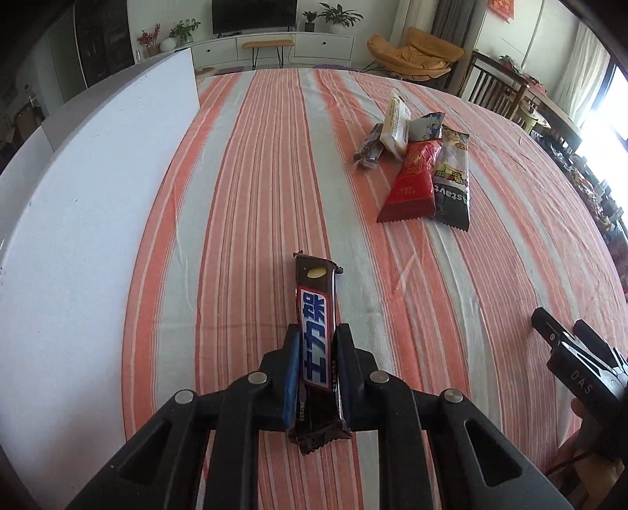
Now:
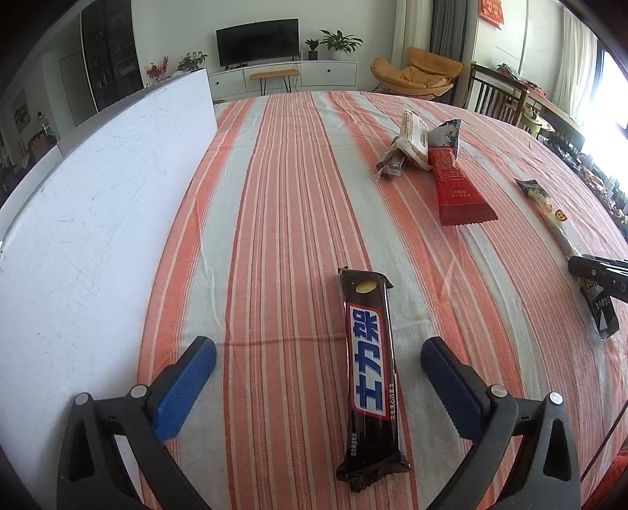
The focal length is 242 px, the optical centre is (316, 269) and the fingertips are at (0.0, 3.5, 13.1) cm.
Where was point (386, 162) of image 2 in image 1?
[363, 154]
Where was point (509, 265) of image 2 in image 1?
[471, 264]
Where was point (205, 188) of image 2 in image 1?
[182, 172]
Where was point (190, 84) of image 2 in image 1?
[172, 68]
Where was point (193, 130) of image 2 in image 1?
[172, 115]
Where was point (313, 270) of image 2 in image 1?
[276, 258]
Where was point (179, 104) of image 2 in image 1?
[158, 89]
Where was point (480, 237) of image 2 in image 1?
[445, 233]
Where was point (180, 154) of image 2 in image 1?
[158, 140]
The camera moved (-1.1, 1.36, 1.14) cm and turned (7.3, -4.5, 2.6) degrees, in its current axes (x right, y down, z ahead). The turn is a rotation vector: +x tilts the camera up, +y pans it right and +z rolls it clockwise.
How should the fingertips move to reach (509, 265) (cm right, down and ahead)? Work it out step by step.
Same point in image 1: (471, 264)
Lens distortion: large, but it mostly cancels out here
Without the rotation = (471, 264) rotated by (-7.3, 4.5, -2.6) degrees = (500, 288)
Parallax in y = 288 - 265 = 23 px
Pixels from centre = 288 - 269 = 19 px
Depth = (focal length * move down - pixels from centre * move ahead) / parallax = (242 * 1.36 - 19 * 1.14) / 23 = (329.12 - 21.66) / 23 = 307.46 / 23 = 13.4 cm
Right of the camera ≈ 13.9 cm
Down from the camera ≈ -0.3 cm
Offset = (right, down, depth) - fingertips = (13.9, -0.3, 13.4) - (0.0, 3.5, 13.1) = (13.9, -3.8, 0.3) cm
If I closed now, would that point be between the fingertips? no
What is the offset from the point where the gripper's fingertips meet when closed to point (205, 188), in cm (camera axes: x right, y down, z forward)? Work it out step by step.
Same point in image 1: (182, 172)
Lens distortion: too large to triangulate
Depth ≈ 19.2 cm
Right of the camera ≈ -10.0 cm
Down from the camera ≈ -7.3 cm
Offset = (right, down, depth) - fingertips = (-10.0, -7.3, 19.2) - (0.0, 3.5, 13.1) = (-10.0, -10.8, 6.1) cm
If I closed now, would that point be between the fingertips? no
